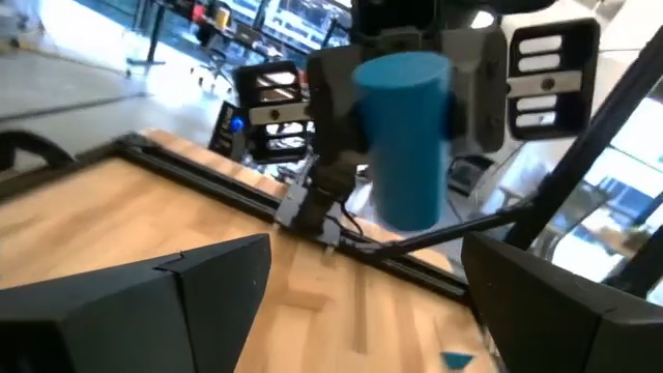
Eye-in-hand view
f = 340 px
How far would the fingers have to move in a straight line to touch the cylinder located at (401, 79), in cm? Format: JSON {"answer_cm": 5.4}
